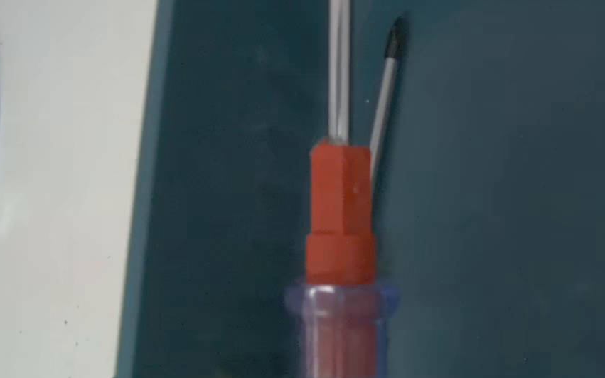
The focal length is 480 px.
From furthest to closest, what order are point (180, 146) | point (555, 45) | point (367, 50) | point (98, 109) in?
point (98, 109)
point (367, 50)
point (555, 45)
point (180, 146)

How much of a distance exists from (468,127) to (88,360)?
0.592ft

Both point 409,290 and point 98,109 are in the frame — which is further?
point 98,109

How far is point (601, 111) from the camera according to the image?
12.5cm

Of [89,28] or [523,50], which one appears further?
[89,28]

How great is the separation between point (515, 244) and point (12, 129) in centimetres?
24.7

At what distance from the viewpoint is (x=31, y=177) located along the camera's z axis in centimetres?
24.1

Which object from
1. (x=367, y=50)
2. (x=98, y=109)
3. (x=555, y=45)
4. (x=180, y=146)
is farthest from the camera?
(x=98, y=109)

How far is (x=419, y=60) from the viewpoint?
0.15 metres

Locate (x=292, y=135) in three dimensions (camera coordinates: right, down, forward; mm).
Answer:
(-2, -14, 136)

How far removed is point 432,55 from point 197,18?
0.07 meters

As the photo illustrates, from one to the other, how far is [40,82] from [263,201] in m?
0.18

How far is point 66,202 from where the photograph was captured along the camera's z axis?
0.23m

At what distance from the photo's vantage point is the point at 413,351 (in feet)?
0.45

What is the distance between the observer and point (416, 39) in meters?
0.15

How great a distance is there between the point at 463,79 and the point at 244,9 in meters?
0.07

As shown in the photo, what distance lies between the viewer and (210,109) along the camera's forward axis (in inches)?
4.45

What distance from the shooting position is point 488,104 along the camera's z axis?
0.14 m

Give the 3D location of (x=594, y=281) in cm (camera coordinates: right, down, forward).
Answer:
(7.4, 2.2, 12.0)

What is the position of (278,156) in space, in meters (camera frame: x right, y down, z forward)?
(-0.006, -0.008, 0.132)

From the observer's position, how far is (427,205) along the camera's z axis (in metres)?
0.14

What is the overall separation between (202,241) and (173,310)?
0.02 m

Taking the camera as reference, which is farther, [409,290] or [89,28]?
[89,28]
